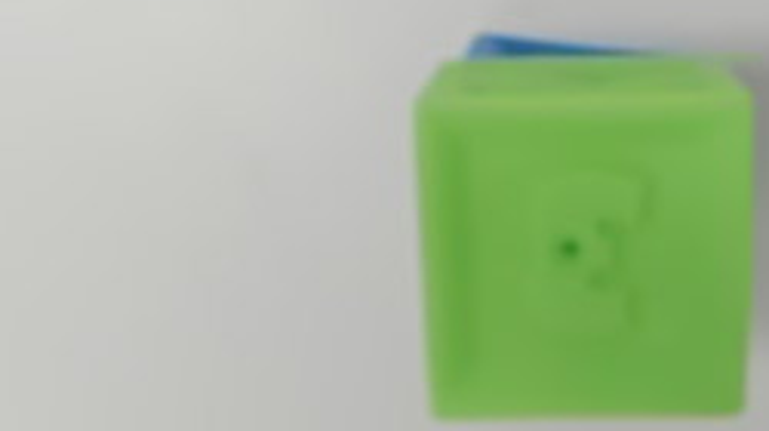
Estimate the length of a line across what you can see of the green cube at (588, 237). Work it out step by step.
Actual size ≈ 5.4 cm
Edge pixels: (422, 237), (749, 237)
Apparent size = 749 − 422 = 327 px
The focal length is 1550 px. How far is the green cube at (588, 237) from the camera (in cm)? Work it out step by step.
Depth = focal length × actual size ÷ apparent size = 1550 × 5.4 ÷ 327 = 25.6 cm
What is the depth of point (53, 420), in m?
0.378
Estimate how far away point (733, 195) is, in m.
0.255
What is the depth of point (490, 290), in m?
0.258
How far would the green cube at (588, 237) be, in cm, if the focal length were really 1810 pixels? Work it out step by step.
Depth = focal length × actual size ÷ apparent size = 1810 × 5.4 ÷ 327 = 29.9 cm
